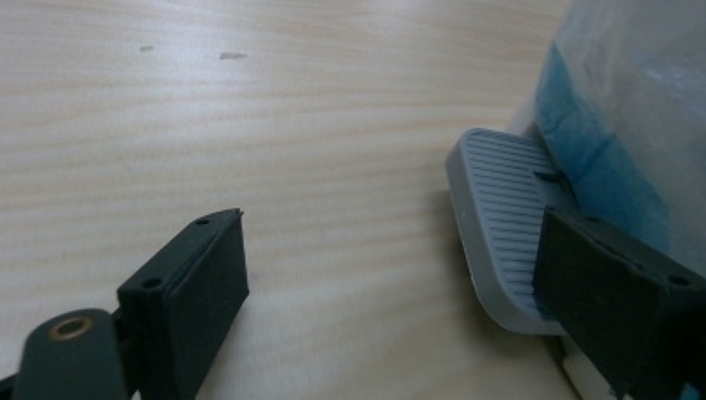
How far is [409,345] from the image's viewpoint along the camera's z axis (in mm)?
116

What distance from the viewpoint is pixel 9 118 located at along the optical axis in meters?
0.119

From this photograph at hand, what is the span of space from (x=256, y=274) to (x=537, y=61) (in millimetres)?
242

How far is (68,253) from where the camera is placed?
0.334 feet

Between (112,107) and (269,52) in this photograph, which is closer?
(112,107)

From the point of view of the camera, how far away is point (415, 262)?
0.440 feet

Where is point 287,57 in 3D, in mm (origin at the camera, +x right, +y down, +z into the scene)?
(-30, -65, 178)

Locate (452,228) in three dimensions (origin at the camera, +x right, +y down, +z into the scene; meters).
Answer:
(0.038, 0.011, 0.148)

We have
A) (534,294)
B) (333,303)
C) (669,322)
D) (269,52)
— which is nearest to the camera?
(669,322)

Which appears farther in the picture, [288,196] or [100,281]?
[288,196]

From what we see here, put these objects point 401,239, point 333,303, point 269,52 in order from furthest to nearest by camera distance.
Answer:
point 269,52 → point 401,239 → point 333,303

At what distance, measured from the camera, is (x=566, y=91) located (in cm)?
11.4

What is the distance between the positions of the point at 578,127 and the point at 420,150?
7.0 cm

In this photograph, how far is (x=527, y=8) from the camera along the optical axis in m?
0.312

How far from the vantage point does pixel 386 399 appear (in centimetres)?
10.5

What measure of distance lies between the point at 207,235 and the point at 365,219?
6.9 cm

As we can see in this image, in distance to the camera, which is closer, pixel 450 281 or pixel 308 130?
pixel 450 281

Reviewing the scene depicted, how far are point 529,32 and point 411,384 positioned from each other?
10.74 inches

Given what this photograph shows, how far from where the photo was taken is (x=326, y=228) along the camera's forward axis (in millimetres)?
131

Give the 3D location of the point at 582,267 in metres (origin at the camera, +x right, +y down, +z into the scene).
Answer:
(0.047, 0.014, 0.078)

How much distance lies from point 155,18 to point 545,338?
20.0 cm

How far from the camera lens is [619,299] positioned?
68mm

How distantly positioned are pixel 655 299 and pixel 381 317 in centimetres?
7.3
